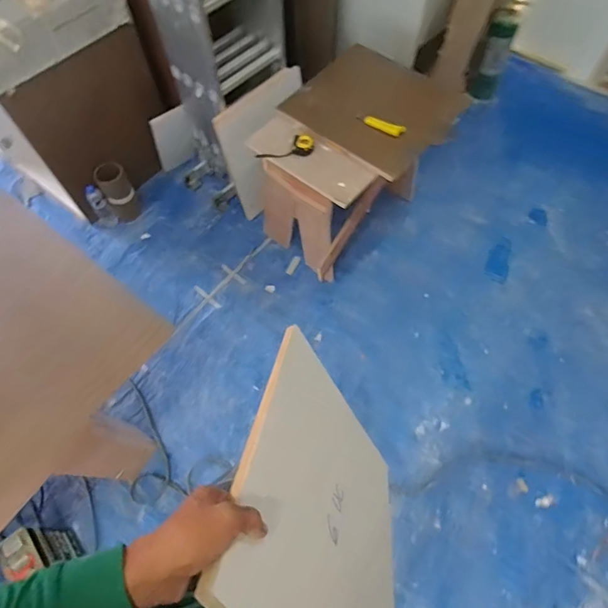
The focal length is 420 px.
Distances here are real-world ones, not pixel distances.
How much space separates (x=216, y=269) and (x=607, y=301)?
5.244 ft

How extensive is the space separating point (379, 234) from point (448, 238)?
0.999 ft

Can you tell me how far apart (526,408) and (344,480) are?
1.09 metres

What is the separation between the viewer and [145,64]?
169.6 cm

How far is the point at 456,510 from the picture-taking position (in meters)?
1.39

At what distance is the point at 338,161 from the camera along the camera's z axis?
52.65 inches

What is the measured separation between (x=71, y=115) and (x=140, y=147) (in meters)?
0.34

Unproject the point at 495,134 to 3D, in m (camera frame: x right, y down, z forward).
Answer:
(0.969, -0.857, 2.130)

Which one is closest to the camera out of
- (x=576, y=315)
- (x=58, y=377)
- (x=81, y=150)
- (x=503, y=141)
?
(x=58, y=377)

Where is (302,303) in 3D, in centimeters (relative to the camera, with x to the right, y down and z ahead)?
(-0.7, -0.4, 175.7)

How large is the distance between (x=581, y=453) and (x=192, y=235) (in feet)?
5.75

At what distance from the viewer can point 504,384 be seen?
1549 mm

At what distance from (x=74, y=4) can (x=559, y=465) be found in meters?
2.25

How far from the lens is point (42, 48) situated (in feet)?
4.62

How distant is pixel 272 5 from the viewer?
1.59 m

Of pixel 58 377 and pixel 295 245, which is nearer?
pixel 58 377

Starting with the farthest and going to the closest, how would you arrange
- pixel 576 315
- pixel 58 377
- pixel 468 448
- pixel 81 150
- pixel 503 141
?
pixel 503 141 > pixel 81 150 > pixel 576 315 > pixel 468 448 > pixel 58 377

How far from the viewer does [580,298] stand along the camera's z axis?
167.9 centimetres

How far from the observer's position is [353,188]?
132.2 cm

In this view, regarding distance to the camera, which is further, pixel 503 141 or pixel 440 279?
pixel 503 141

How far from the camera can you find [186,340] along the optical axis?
1.67m

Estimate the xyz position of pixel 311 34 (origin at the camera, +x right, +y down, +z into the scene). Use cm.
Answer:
(3.6, -122.0, 190.6)
